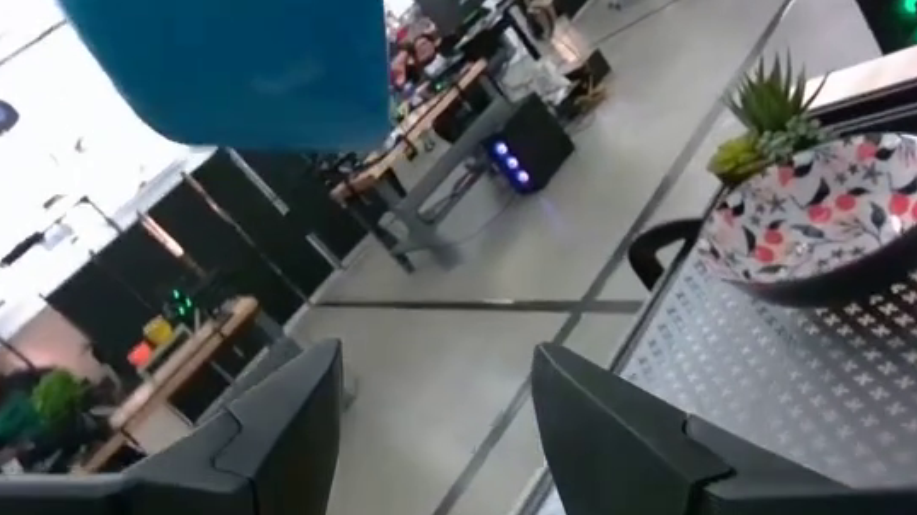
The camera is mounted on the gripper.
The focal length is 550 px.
<question>How far does the floral bowl at pixel (820, 232) sit from the gripper fingertips? Tell me briefly.</question>
<answer>Roughly 33.3 centimeters.</answer>
